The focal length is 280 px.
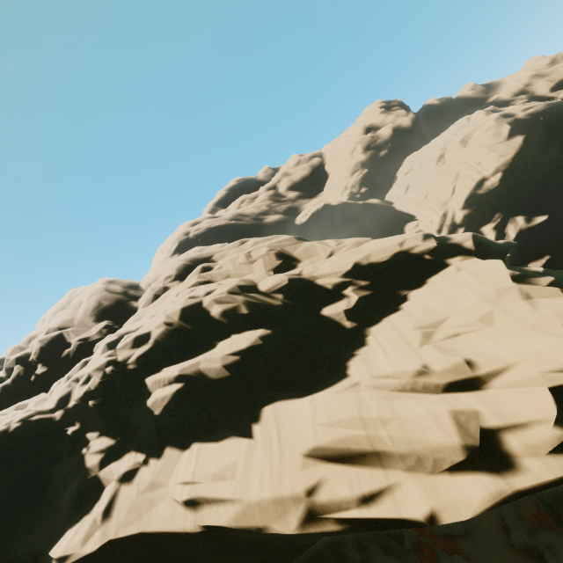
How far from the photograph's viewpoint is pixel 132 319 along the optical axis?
19.5m

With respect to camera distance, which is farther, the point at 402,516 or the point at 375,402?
the point at 375,402

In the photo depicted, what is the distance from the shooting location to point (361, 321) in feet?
38.5

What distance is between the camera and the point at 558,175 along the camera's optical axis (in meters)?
45.9

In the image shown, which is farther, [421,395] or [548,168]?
[548,168]

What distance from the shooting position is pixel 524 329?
26.7 feet

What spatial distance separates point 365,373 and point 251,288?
7.65 m

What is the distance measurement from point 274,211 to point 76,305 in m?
59.0

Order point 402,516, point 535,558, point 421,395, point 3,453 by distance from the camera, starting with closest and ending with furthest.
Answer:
point 402,516 → point 421,395 → point 3,453 → point 535,558

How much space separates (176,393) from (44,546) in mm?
6629

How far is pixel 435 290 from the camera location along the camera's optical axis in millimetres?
11391

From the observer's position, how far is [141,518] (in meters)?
9.18

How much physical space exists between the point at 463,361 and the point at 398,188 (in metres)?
61.0

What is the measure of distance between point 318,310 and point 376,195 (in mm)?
60238

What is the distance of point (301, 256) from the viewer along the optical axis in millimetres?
16656

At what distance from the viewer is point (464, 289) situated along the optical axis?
34.5 feet

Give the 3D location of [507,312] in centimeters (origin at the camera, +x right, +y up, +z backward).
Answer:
(711, -98, -888)

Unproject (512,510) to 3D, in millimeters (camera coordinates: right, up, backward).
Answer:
(16317, -16192, -19891)

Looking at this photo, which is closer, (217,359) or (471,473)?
(471,473)

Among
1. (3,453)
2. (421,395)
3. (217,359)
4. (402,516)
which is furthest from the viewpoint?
(3,453)

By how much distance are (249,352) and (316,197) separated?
240 ft

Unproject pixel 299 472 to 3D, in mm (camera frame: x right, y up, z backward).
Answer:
(464, -4928, -7250)

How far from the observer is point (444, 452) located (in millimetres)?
6188
